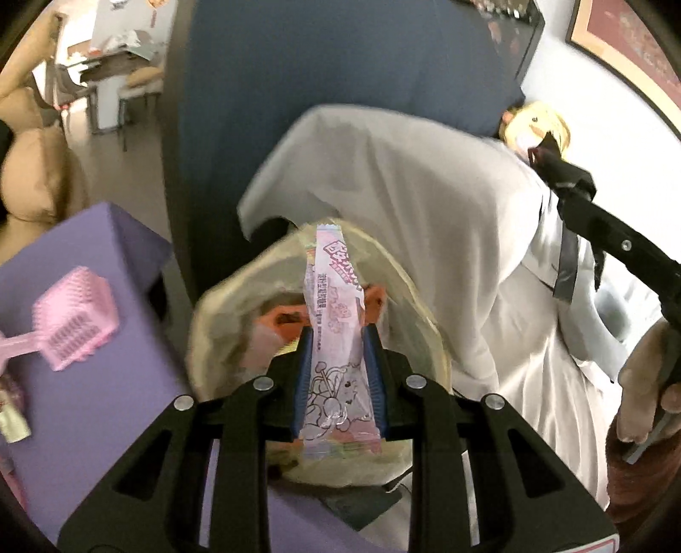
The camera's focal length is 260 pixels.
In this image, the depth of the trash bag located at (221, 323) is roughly 201 mm.
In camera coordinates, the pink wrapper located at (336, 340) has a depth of 115 mm.
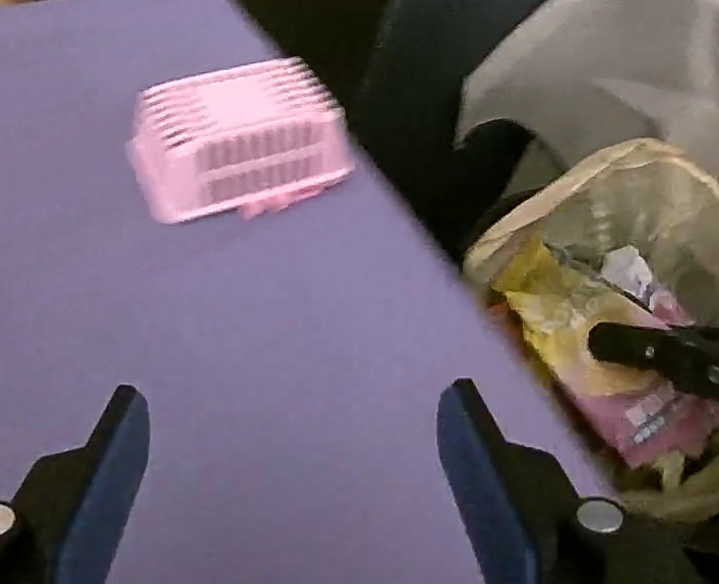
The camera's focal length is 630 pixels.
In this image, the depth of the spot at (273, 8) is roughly 614 mm.
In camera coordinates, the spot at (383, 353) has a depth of 219 mm.
